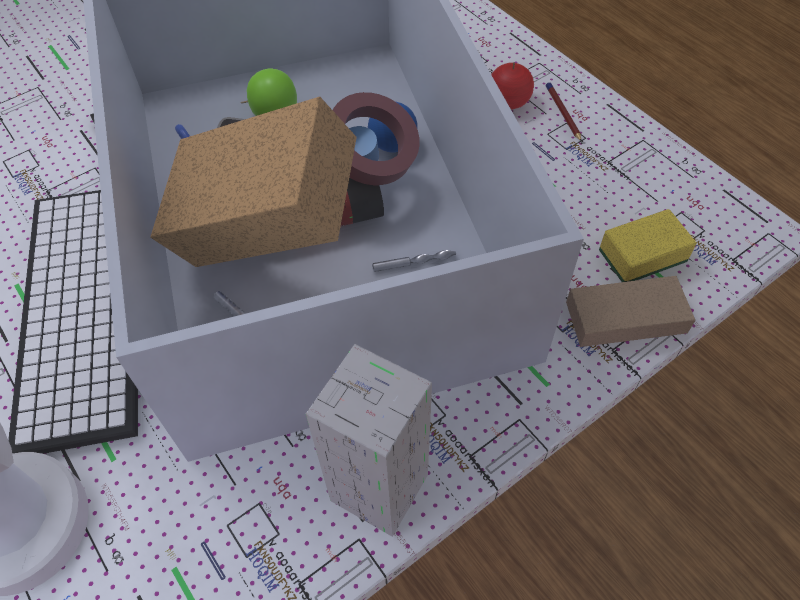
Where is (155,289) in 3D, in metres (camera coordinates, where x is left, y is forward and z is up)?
(0.257, 0.764, 0.011)

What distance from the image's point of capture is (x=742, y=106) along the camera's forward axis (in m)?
2.217

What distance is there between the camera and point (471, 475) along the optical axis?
743 millimetres

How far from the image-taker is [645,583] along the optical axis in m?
1.450

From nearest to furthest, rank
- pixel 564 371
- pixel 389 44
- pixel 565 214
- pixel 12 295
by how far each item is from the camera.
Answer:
pixel 565 214
pixel 564 371
pixel 12 295
pixel 389 44

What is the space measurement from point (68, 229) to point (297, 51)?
0.425 m

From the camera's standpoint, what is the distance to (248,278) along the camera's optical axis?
2.893 ft

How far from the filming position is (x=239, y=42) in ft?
3.446

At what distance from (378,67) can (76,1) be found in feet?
1.758

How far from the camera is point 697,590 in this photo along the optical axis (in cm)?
144.1

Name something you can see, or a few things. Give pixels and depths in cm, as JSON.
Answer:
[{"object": "sponge", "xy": [647, 246], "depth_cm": 85.6}, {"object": "pen", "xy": [563, 111], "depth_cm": 103.0}]

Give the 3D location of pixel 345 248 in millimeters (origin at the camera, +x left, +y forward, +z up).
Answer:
(68, 905, 64)

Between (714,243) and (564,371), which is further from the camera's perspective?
(714,243)

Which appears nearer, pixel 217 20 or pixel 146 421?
pixel 146 421

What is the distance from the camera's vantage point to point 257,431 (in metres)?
0.746

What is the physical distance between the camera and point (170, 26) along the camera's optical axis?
100.0cm

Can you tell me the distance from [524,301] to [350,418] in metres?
0.224

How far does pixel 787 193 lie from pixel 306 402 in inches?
70.32
